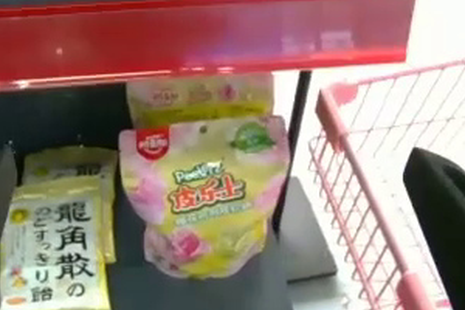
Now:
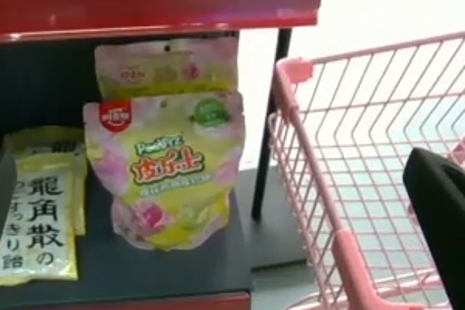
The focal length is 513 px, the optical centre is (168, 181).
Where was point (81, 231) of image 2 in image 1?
[111, 259]
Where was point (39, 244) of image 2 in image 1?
[69, 274]
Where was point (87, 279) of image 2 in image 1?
out of view
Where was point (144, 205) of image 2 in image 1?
[181, 234]
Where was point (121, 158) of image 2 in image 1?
[158, 187]
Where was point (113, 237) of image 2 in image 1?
[145, 265]
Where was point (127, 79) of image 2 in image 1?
[160, 101]
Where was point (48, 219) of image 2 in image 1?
[77, 247]
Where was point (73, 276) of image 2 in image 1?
[106, 308]
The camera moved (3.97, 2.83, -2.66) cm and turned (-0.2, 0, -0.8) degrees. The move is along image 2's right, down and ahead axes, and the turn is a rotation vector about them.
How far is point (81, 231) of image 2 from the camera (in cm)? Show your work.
Same point in image 1: (111, 259)
Lens distortion: small
With the camera's turn undone = (111, 259) rotated by (0.2, 0, 0.8) degrees = (110, 256)
Disparity in x = 110 - 81 = 29 px
Pixels from centre = 110 - 168 = -58 px
Depth = (focal length * move right - pixels from centre * move ahead) / disparity = (513 * 3.97 - (-58) * (-2.66)) / 29 = (2036.61 - 154.28) / 29 = 1882.33 / 29 = 64.9 cm
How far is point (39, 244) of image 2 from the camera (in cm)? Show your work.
Same point in image 1: (69, 274)
Lens distortion: small
With the camera's turn undone = (69, 274) rotated by (0.2, 0, 0.8) degrees = (68, 271)
Disparity in x = 68 - 39 = 29 px
Pixels from centre = 68 - 168 = -100 px
Depth = (focal length * move right - pixels from centre * move ahead) / disparity = (513 * 3.97 - (-100) * (-2.66)) / 29 = (2036.61 - 266) / 29 = 1770.61 / 29 = 61.1 cm
